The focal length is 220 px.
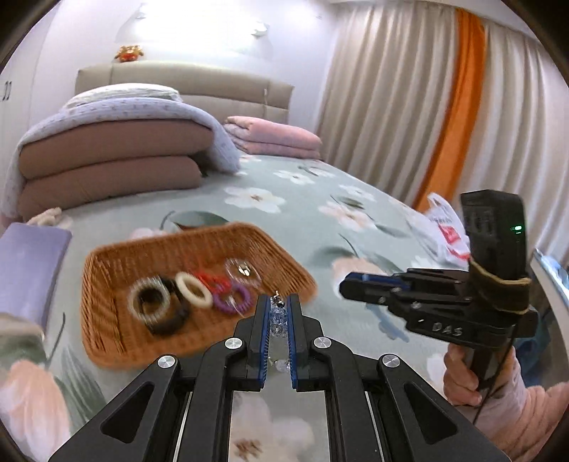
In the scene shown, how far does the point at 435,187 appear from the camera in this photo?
4.359 feet

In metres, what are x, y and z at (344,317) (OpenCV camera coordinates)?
(0.103, 0.120, 0.330)

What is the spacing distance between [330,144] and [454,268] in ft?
6.25

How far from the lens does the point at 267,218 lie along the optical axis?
1.847ft

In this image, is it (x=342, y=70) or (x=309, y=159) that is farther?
(x=342, y=70)

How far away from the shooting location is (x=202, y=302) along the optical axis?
245 mm

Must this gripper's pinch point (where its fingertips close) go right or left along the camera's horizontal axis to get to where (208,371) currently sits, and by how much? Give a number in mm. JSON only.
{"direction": "left", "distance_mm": 24}

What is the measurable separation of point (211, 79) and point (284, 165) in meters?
1.00

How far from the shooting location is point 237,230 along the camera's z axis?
0.37 meters

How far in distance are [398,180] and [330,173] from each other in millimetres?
768

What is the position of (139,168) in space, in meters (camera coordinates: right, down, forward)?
(-0.390, -0.206, 0.496)

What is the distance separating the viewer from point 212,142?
639 millimetres

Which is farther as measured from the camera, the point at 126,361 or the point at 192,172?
the point at 192,172

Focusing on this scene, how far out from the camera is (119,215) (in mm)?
425

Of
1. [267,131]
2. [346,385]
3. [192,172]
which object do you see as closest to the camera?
[346,385]

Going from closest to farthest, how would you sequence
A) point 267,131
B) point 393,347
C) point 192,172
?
point 393,347 → point 192,172 → point 267,131

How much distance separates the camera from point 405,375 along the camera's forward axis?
56 mm

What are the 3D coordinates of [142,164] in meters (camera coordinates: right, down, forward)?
(-0.385, -0.220, 0.500)

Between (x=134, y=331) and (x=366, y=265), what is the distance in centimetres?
46.3

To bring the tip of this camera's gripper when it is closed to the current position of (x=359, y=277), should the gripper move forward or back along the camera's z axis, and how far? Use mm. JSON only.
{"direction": "forward", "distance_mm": 34}

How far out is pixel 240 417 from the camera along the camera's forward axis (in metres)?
0.17

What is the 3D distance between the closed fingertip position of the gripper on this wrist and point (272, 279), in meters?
0.20

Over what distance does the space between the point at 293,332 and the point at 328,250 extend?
41.8cm

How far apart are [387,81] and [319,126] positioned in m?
0.96

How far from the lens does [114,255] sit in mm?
248

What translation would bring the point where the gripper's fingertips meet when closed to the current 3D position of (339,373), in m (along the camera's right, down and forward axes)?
(0.020, 0.009, -0.068)
